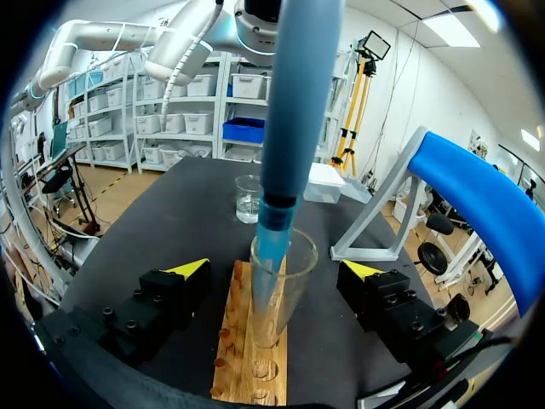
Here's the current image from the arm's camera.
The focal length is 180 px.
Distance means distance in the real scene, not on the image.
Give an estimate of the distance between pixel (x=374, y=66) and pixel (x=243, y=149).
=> 174.0 centimetres
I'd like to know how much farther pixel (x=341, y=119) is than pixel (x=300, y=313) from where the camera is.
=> 129.5 centimetres
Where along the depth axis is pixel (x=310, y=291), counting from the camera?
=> 25.1 centimetres
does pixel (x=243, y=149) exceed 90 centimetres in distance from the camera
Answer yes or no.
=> Yes
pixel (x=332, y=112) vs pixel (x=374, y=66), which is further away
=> Pixel (x=332, y=112)
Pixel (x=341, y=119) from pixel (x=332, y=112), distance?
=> 43.6 centimetres
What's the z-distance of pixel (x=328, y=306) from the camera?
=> 23.0 centimetres
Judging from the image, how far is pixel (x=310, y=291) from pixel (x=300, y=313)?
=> 4.4 centimetres
